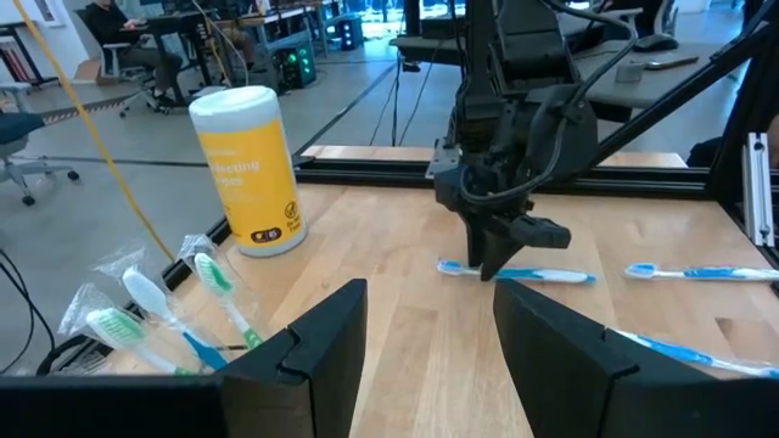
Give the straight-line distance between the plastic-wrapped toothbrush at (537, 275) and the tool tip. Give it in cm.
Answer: 40.1 cm.
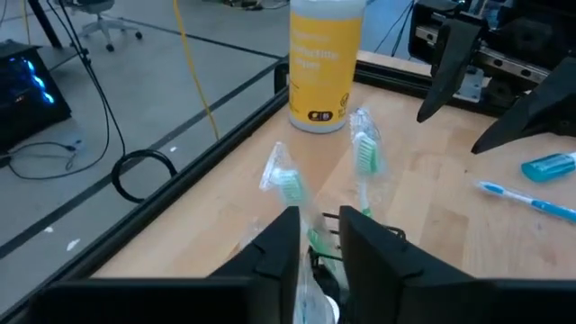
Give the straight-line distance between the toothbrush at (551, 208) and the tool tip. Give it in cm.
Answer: 42.7 cm.
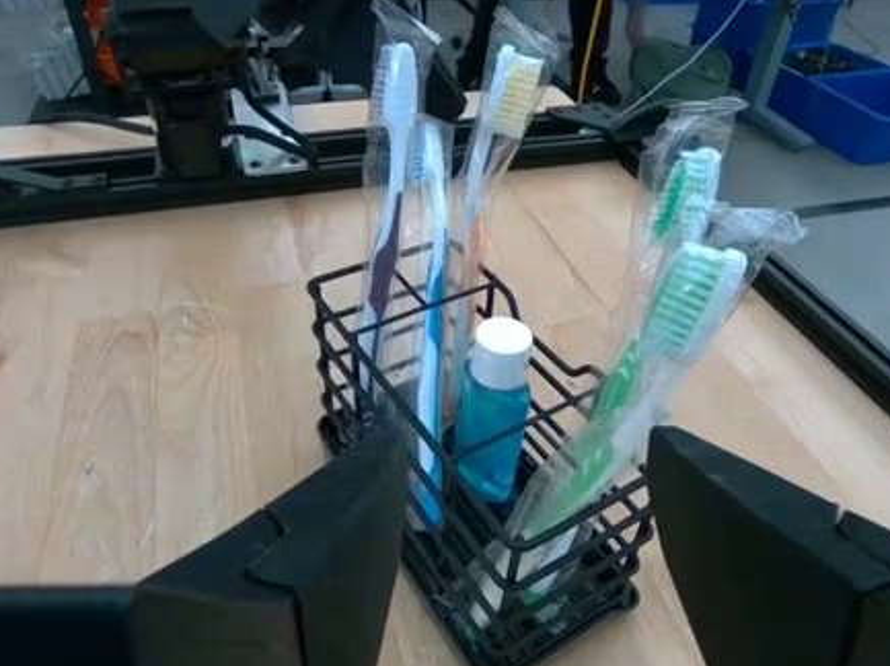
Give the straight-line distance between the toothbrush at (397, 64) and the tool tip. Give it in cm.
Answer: 18.0 cm.
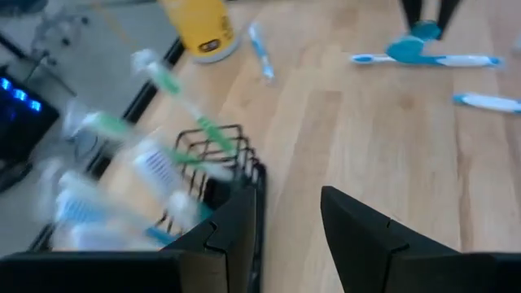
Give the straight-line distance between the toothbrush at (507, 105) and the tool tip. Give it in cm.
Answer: 34.3 cm.
